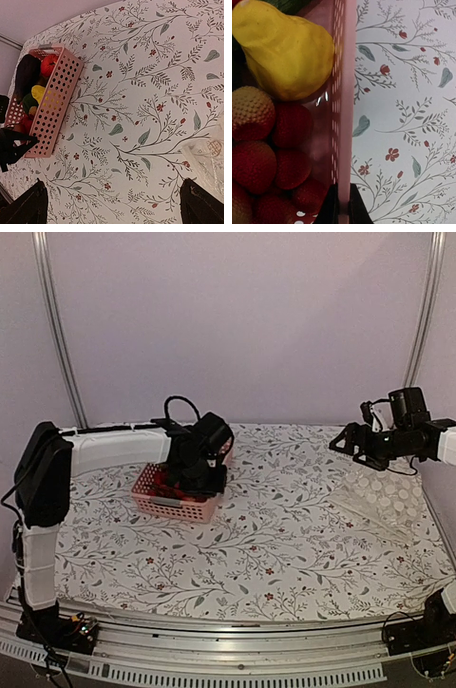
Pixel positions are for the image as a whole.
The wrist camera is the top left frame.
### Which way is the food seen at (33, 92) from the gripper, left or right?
Left!

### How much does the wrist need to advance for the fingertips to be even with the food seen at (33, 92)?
292 millimetres ahead.

